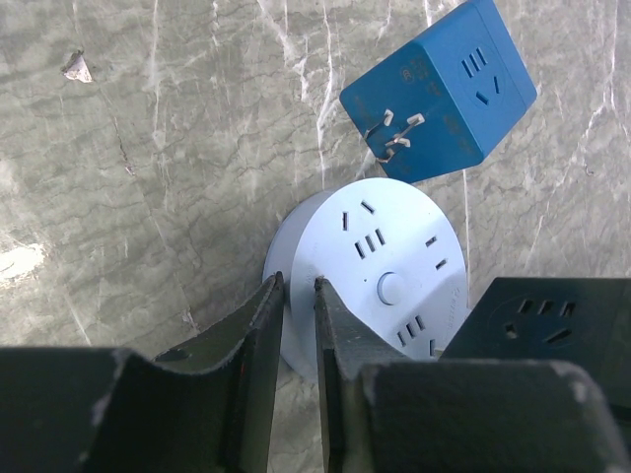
[request] Say how much deeper pixel column 593, row 205 sits than pixel column 259, row 214.
[reply] About 14.9 cm.
[request] Estimate how far from the lens pixel column 80, row 111 is.
[reply] About 14.2 cm.
[request] Length of the straight line joining pixel column 600, row 101 and pixel column 593, row 205?
[reply] About 10.1 cm.
[request] Distance from camera to pixel column 600, row 101: does it exceed 20 cm?
[reply] Yes.
